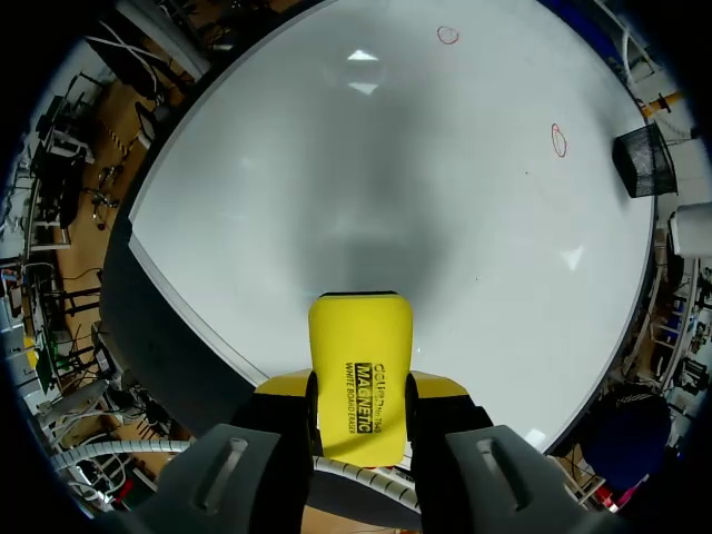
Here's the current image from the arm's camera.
Input: Give the depth of pixel (x=432, y=327) relative to the camera. Report lengths in inches. Just the number.
Output: 6.3
Input: Camera-to-pixel (x=417, y=161) range? Report lengths in inches. Just the number.
Output: 5.9
Input: How far is pixel (x=520, y=215) from where the picture was taken? Report lengths in inches. Just the number.
Output: 6.0
Input: Taking depth into account, what's the distance between pixel (x=355, y=385) and pixel (x=399, y=472)? Report lengths in inches. Just the number.
Output: 6.9
Input: Which of pixel (x=180, y=359) or pixel (x=355, y=385) is the shorter distance from the camera?
Output: pixel (x=355, y=385)
